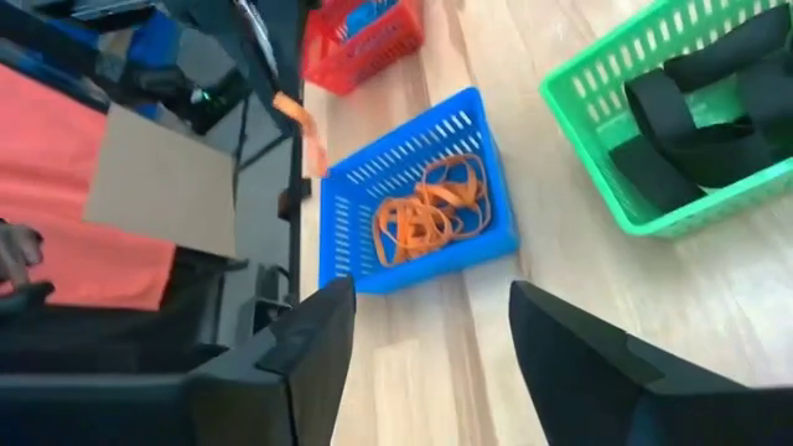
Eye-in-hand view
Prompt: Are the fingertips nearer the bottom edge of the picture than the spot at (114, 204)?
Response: Yes.

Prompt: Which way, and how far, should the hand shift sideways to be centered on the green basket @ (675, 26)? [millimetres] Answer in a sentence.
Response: The left/right gap between the gripper fingers and the green basket @ (675, 26) measures 140 millimeters right.

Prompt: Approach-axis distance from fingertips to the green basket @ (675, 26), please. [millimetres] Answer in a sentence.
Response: The fingertips would draw even with the green basket @ (675, 26) after a forward move of 145 millimeters.

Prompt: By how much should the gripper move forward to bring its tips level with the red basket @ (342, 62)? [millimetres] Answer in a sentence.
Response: Counting only the direction the gripper points, the red basket @ (342, 62) is ahead of the jaw tips by 361 millimeters.

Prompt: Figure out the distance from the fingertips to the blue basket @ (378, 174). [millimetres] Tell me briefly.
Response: The blue basket @ (378, 174) sits 242 millimeters from the gripper's fingertips.

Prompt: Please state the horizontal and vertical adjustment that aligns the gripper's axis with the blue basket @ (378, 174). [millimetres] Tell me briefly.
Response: Go 27 millimeters left and 23 millimeters down.

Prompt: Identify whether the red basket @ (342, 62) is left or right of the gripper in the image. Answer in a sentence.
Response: To grasp the red basket @ (342, 62), the jaws have to slide left.

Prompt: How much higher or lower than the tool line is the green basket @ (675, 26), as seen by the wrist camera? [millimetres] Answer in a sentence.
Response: The gripper's vertical error to the green basket @ (675, 26), expressed in its own frame, is 81 millimeters up.

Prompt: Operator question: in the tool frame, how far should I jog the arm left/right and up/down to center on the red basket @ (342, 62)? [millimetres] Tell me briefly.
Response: Shift 69 millimeters left and 69 millimeters up.

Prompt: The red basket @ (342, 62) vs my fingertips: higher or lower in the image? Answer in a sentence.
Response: In the image, the red basket @ (342, 62) appears higher than the fingertips.

